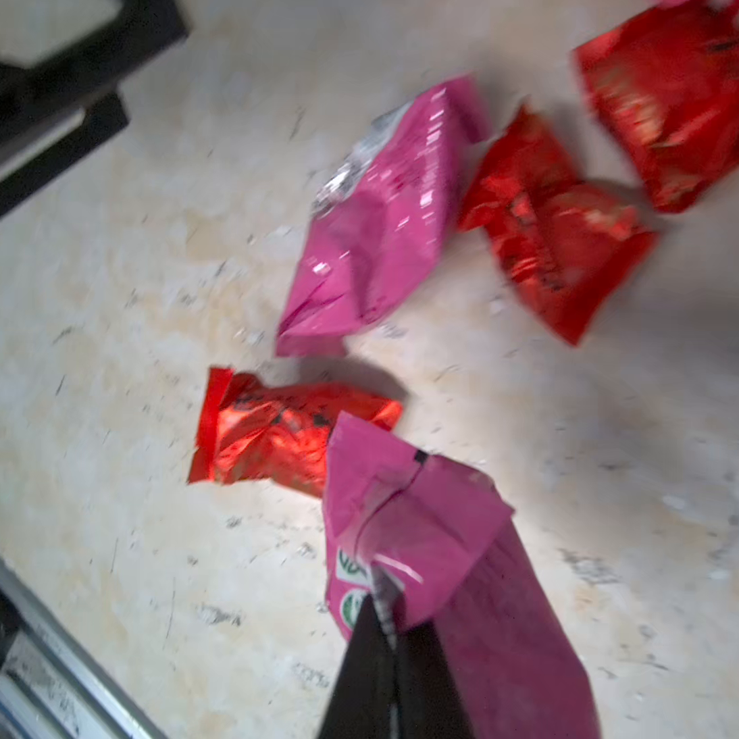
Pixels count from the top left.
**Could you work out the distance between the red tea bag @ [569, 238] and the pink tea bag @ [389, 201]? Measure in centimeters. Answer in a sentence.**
The distance from the red tea bag @ [569, 238] to the pink tea bag @ [389, 201] is 7.5 cm.

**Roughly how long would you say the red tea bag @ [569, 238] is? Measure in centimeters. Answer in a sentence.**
In real life, the red tea bag @ [569, 238] is about 7.1 cm long.

